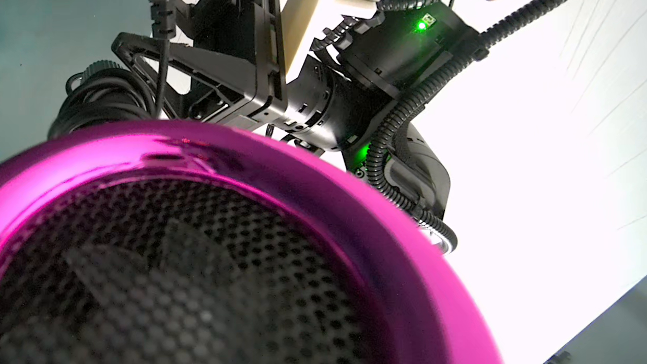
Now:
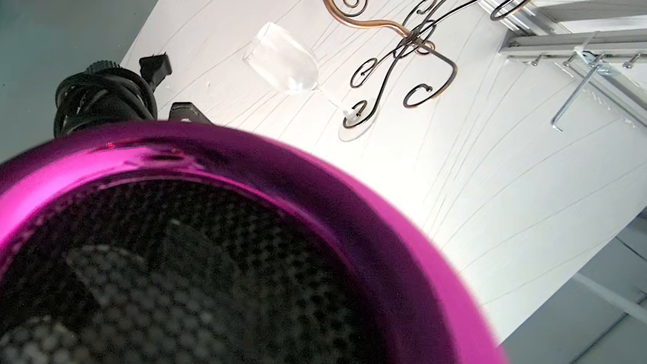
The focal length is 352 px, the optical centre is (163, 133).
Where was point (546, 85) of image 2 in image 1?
out of view
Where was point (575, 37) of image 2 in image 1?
out of view
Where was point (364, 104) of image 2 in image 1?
hidden
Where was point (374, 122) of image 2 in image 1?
hidden
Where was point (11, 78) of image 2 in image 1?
[27, 56]
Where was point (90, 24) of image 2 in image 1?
out of view
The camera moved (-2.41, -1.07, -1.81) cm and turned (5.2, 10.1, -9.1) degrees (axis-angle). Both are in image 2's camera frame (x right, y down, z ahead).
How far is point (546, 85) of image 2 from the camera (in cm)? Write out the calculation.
In image 1: out of view, so can't triangulate
Depth ≈ 63.2 cm
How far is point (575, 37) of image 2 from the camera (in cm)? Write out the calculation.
In image 1: out of view, so can't triangulate
Depth ≈ 51.7 cm
